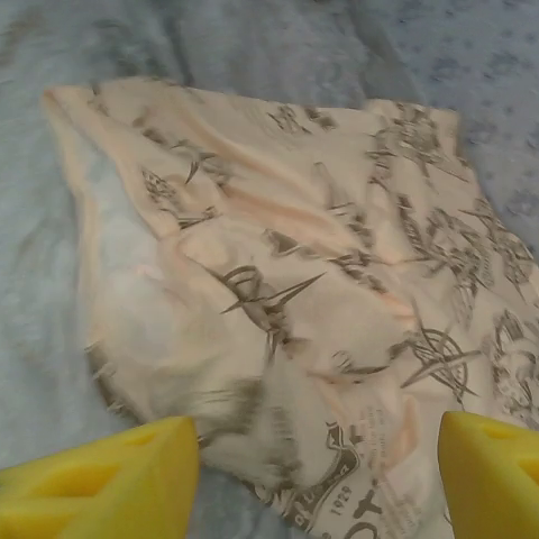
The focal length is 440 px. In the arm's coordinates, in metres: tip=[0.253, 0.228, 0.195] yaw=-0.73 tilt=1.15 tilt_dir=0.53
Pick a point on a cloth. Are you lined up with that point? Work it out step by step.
Cloth: pixel (264, 204)
Spot straight below the gripper: (118, 515)
Offset right in the picture ≈ 0.054 m
Offset up in the picture ≈ 0.212 m
Picture right, in the arm's axes = (cos(yaw), sin(yaw)) = (cos(-0.73), sin(-0.73)) = (0.745, -0.667)
Picture up, in the arm's axes = (-sin(yaw), cos(yaw)) = (0.667, 0.745)
Move = offset right · picture right + offset up · picture up = 0.054 · (0.745, -0.667) + 0.212 · (0.667, 0.745) = (0.182, 0.122) m
New position = tip + move = (0.253, 0.228) + (0.182, 0.122) = (0.435, 0.350) m
Distance to move = √(0.182² + 0.122²) = 0.219 m
Lined up (within 0.02 m)? 0.219 ≥ 0.02, so no
